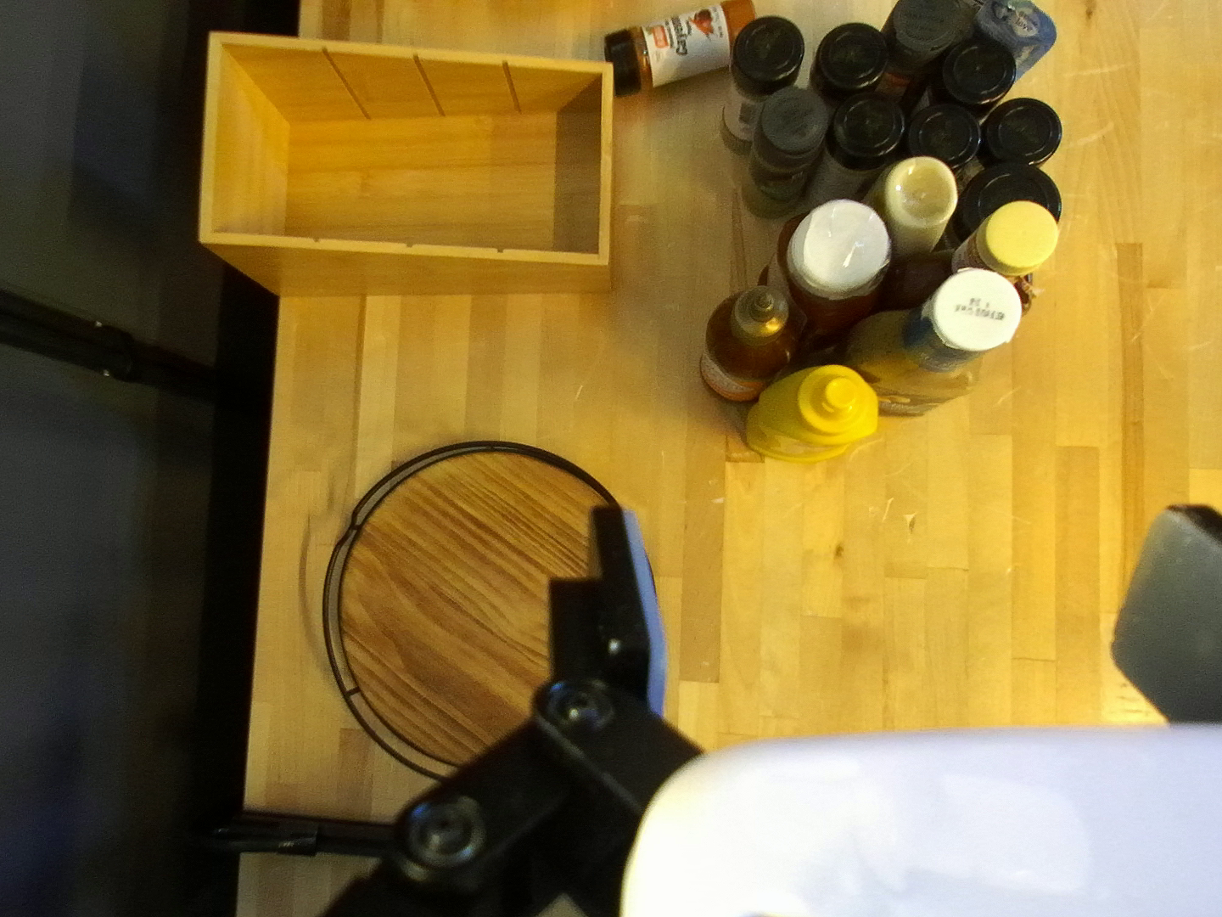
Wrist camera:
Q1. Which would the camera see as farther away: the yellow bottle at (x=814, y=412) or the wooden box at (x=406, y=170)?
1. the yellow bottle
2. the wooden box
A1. 2

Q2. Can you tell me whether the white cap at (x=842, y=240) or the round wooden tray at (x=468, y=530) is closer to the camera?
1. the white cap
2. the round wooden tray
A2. 1

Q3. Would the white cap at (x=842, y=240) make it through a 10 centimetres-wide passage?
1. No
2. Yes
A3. 2

